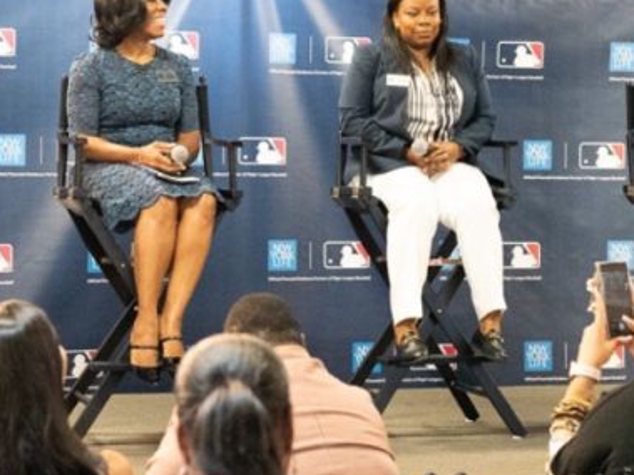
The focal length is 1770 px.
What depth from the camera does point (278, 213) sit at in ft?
21.0

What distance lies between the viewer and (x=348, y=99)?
18.2ft

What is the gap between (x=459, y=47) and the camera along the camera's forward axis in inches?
224

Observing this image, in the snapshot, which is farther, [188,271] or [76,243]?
[76,243]

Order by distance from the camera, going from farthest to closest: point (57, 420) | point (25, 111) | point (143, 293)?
point (25, 111) → point (143, 293) → point (57, 420)

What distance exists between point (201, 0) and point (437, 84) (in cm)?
112

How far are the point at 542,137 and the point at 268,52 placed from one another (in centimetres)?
109

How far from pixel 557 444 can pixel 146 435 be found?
81.7 inches

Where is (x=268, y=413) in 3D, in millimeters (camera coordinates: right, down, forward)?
(-63, 229, 2318)

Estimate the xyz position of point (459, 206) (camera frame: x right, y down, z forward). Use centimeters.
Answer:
(44, -9, 541)

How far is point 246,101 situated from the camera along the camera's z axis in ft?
20.8

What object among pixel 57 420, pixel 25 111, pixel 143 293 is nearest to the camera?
pixel 57 420

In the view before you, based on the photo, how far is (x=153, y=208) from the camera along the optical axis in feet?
17.0

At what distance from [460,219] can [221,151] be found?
4.54 ft

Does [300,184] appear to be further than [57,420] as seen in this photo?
Yes

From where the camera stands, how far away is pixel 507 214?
21.7 feet

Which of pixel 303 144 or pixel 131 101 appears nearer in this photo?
pixel 131 101

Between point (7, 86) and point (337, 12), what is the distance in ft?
3.96

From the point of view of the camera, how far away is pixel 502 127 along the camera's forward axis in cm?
660

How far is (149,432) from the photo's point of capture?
5.49 m

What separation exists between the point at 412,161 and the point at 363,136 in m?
0.17

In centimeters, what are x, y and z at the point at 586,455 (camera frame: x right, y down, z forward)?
(49, 40, 326)

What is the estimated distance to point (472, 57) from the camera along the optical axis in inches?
224
